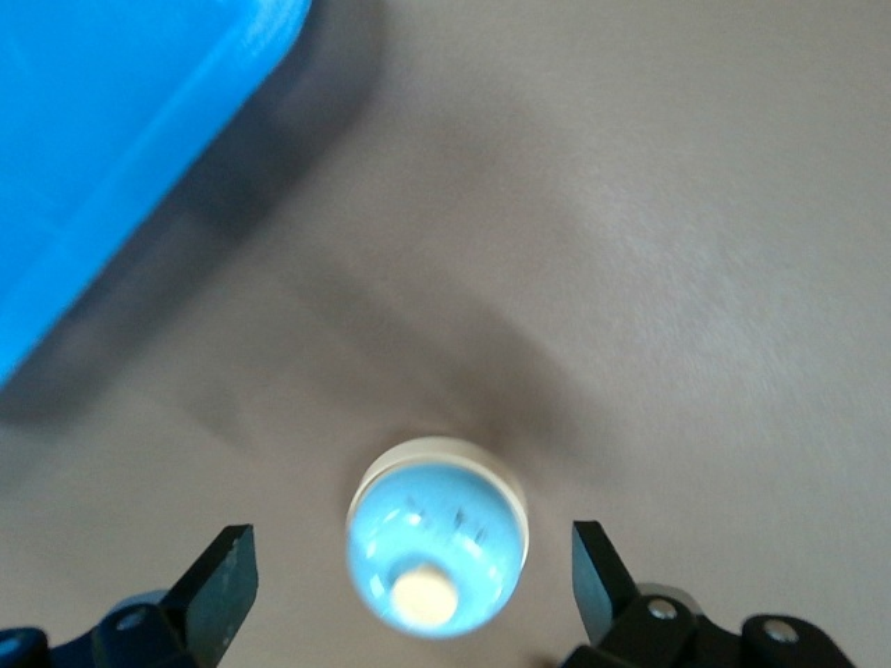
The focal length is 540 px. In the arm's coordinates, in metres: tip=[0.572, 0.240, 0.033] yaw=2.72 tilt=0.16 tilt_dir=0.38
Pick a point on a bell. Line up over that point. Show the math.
Bell: at (439, 551)
Spot straight below the gripper: (413, 532)
Offset right in the picture ≈ 0.008 m
Offset up in the picture ≈ -0.004 m
Picture right, in the arm's axes = (cos(yaw), sin(yaw)) = (cos(2.72), sin(2.72)) = (-0.912, 0.409)
Picture up, in the arm's axes = (-sin(yaw), cos(yaw)) = (-0.409, -0.912)
Move = offset right × picture right + offset up × picture up = 0.008 × (-0.912, 0.409) + (-0.004) × (-0.409, -0.912) = (-0.006, 0.007) m
New position = tip + move = (0.572, 0.240) + (-0.006, 0.007) = (0.566, 0.247) m
Length of the move = √((-0.006)² + 0.007²) = 0.009 m
Lined up before moving (within 0.02 m)? 0.009 < 0.02, so yes
